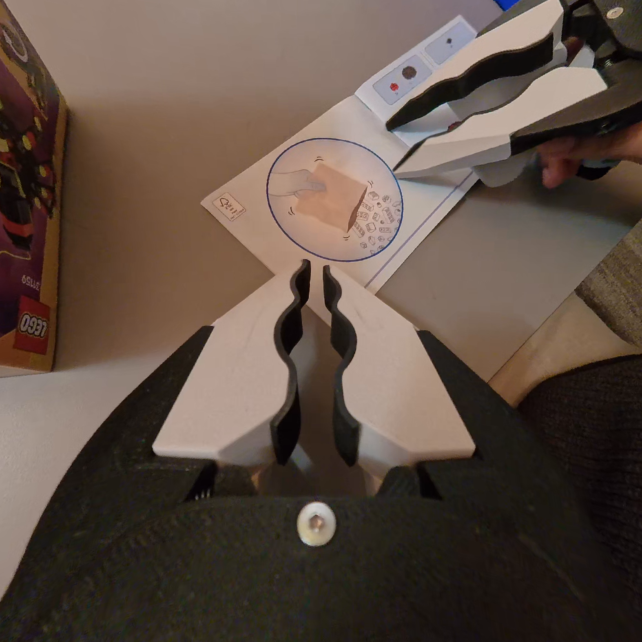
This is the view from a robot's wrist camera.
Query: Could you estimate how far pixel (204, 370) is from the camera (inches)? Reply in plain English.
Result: In this image, the depth of pixel (204, 370) is roughly 3.3 in.
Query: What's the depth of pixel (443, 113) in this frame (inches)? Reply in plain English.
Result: Pixel (443, 113) sits 9.1 in from the camera.
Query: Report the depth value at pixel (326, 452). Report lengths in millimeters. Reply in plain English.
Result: Pixel (326, 452) appears at a camera distance of 160 mm.
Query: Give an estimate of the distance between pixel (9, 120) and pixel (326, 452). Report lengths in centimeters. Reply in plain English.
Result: Taking depth into account, pixel (9, 120) and pixel (326, 452) are 18.4 cm apart.
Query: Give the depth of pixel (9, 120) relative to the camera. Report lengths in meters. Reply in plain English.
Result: In this image, the depth of pixel (9, 120) is roughly 0.117 m.
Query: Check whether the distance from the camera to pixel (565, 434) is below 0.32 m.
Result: Yes.
